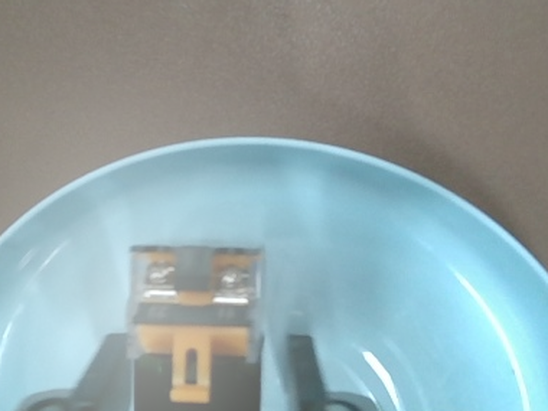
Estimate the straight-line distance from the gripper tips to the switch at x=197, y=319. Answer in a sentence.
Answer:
The switch at x=197, y=319 lies roughly 49 mm from the fingertips.
